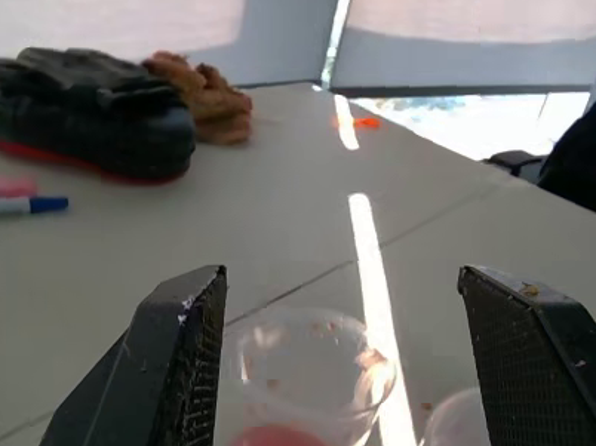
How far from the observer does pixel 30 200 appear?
0.479 meters

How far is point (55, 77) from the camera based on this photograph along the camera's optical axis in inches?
21.84

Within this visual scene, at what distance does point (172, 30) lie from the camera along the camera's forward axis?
96.2 centimetres

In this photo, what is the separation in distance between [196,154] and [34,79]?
0.599ft

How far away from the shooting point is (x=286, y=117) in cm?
83.1

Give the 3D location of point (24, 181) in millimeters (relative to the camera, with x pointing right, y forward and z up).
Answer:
(-235, 498, 35)

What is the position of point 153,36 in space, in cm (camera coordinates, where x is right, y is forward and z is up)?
(-23.2, 93.9, 29.9)

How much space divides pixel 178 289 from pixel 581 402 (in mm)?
53

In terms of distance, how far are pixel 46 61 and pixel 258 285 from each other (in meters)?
0.343

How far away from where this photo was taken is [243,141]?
0.722m

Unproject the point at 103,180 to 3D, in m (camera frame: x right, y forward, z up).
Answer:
(-0.187, 0.560, 0.041)

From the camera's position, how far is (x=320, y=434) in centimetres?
25.6

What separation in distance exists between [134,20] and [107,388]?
92.8cm

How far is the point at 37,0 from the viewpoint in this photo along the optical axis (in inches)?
30.87

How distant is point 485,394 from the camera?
0.096 meters

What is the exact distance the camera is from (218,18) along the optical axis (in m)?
1.020

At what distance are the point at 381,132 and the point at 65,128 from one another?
1.576 ft

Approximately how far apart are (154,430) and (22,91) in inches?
22.32
